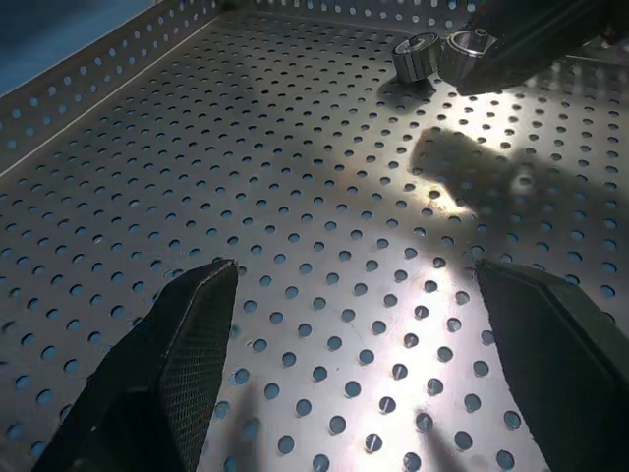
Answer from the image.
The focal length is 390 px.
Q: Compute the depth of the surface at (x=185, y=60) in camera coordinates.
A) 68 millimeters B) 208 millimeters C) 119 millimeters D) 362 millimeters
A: D
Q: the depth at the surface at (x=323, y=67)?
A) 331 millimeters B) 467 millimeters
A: A
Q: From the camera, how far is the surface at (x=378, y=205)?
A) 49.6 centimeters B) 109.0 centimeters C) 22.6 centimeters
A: C
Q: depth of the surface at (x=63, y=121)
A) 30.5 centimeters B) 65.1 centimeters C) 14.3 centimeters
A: A
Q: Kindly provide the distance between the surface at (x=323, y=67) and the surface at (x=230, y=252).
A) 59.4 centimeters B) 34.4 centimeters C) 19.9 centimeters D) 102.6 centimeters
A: C
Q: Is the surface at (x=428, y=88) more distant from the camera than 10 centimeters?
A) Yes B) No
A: A
